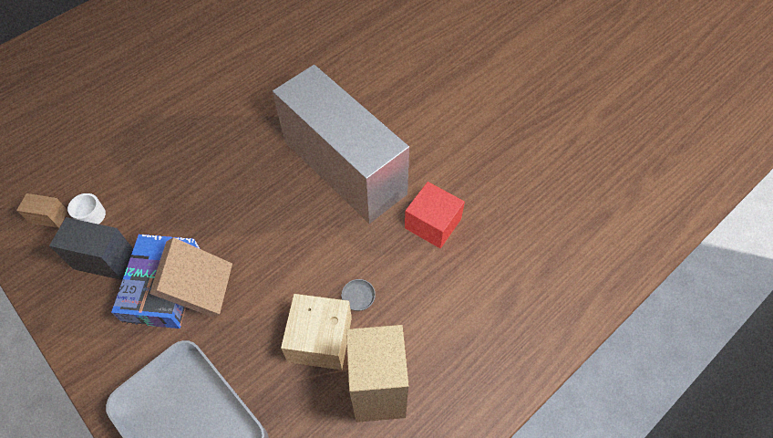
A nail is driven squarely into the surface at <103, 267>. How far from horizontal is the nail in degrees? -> Approximately 0°
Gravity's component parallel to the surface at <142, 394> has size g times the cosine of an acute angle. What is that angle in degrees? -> Approximately 90°
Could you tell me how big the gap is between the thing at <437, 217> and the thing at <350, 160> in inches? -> Approximately 1.2 in
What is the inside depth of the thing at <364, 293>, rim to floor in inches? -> Approximately 0.3 in
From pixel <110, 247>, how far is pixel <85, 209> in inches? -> Approximately 6.1 in
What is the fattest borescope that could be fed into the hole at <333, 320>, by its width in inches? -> Approximately 0.5 in
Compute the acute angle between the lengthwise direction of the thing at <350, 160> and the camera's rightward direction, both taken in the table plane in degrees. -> Approximately 48°
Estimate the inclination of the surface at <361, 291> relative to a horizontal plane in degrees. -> Approximately 0°
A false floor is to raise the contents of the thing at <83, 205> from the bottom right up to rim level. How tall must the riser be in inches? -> Approximately 1.1 in
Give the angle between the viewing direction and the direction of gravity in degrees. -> Approximately 30°
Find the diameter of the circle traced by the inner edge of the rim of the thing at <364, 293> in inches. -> Approximately 1.9 in
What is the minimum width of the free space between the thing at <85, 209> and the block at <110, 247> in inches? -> Approximately 1.0 in
